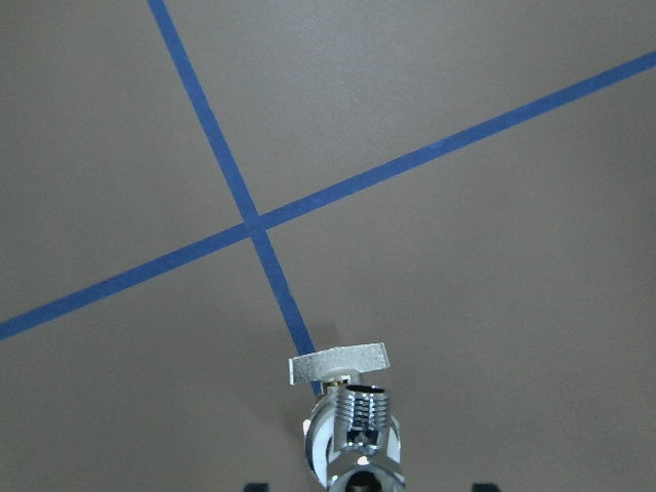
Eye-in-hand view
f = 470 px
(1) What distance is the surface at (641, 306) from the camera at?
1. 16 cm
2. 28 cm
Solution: 2
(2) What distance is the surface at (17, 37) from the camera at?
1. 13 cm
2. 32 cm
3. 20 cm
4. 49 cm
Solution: 2
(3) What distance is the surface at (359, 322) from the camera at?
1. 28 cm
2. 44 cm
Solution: 1
